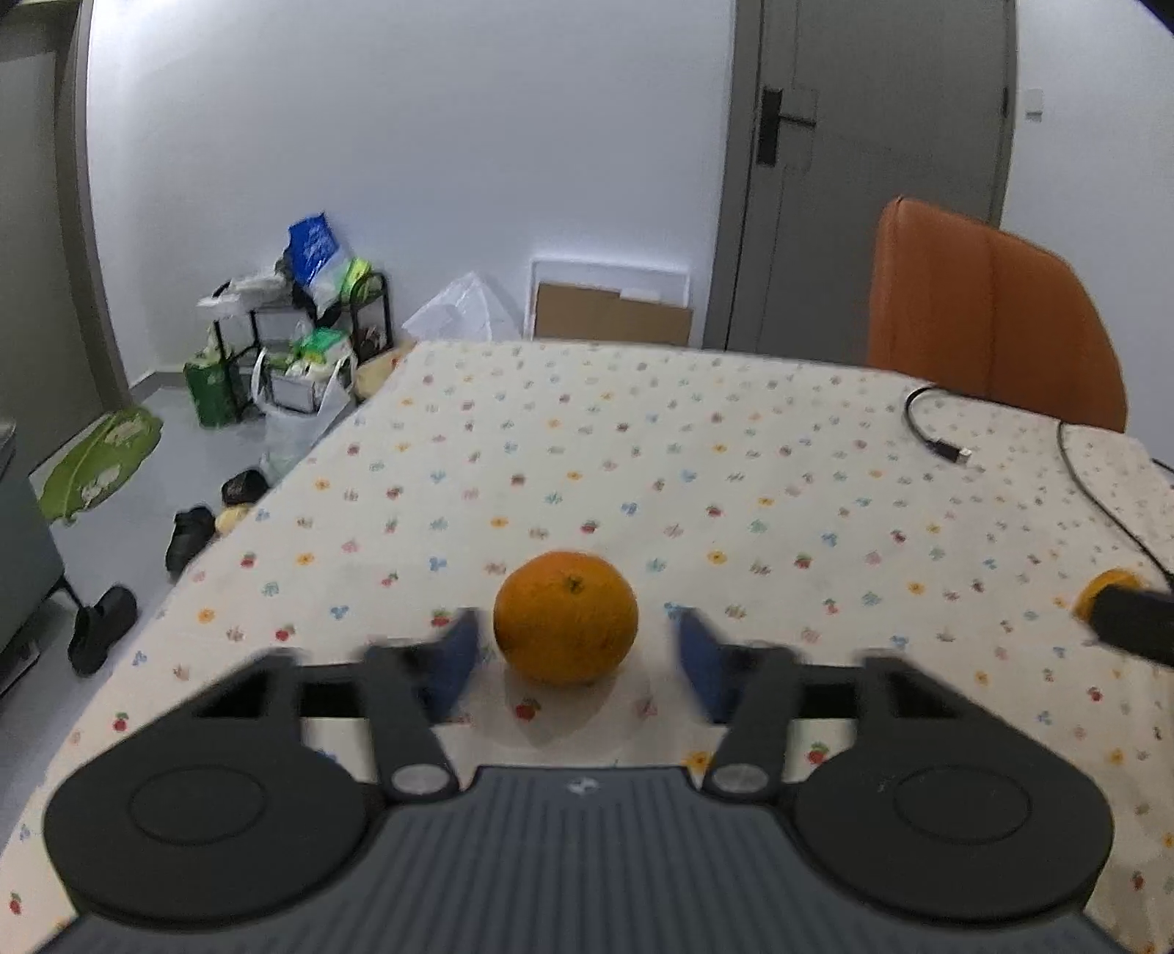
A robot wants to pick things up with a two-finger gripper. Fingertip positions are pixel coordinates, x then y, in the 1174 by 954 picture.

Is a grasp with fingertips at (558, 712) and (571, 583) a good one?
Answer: Yes

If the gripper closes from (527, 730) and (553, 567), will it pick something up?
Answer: Yes

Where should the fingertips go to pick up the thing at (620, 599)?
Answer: [[453, 622], [671, 616]]

